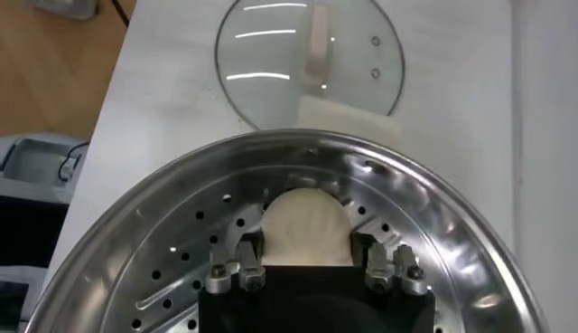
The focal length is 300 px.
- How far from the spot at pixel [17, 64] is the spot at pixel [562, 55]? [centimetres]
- 163.5cm
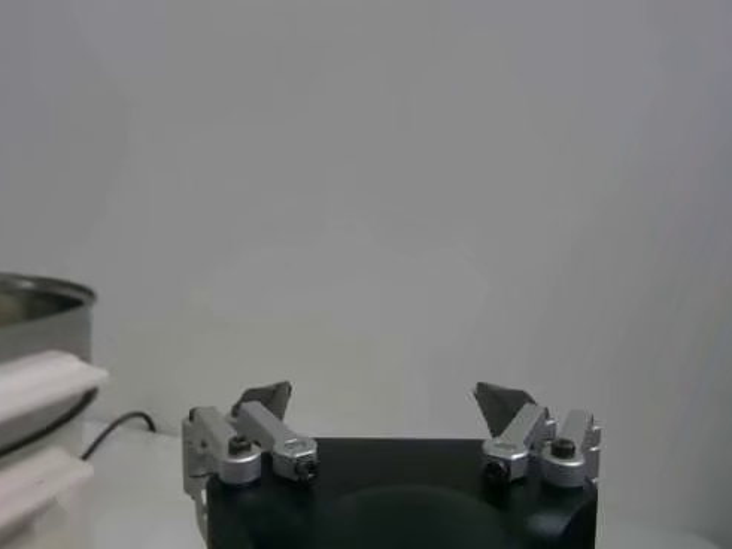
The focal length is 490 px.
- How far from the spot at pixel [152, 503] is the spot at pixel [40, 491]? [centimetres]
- 24.3cm
